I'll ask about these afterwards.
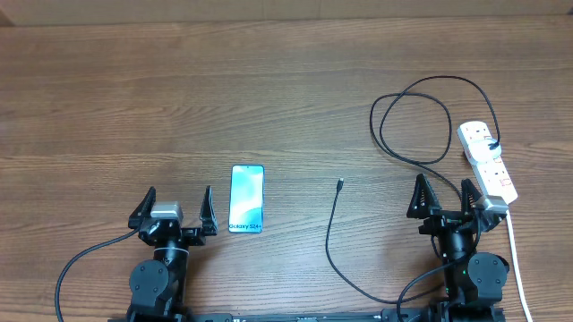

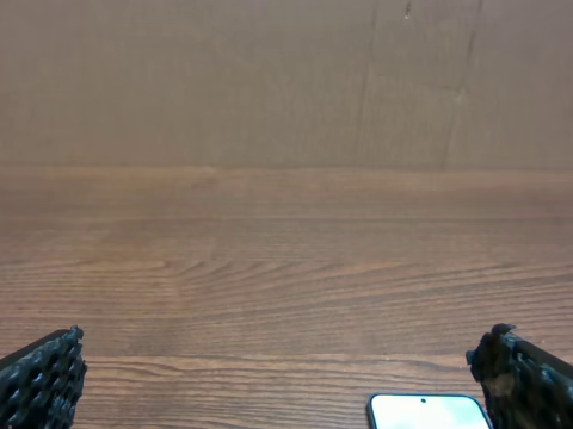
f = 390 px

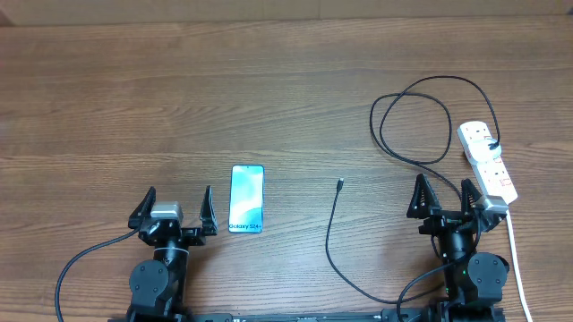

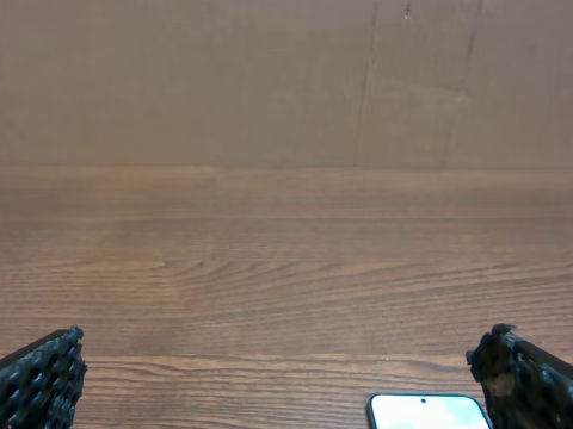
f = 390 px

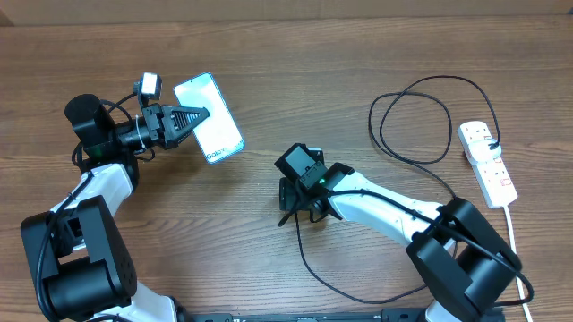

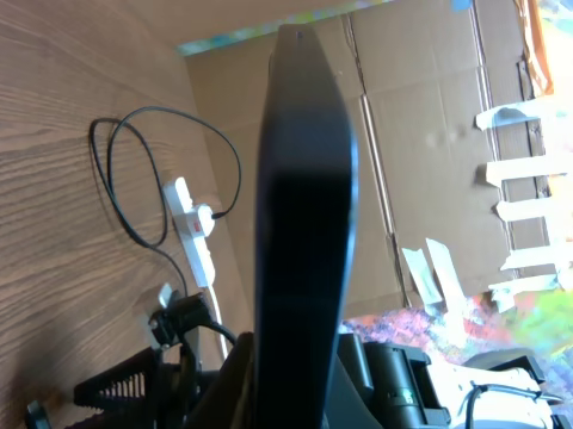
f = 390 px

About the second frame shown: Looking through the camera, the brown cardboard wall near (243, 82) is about 56.6 cm away.
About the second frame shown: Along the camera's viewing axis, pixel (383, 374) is 29.3 cm out.
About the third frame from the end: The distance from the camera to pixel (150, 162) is 61.3 cm.
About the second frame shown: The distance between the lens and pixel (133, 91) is 56.1 cm.
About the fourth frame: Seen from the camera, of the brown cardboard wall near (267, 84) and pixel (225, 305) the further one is the brown cardboard wall near (267, 84).
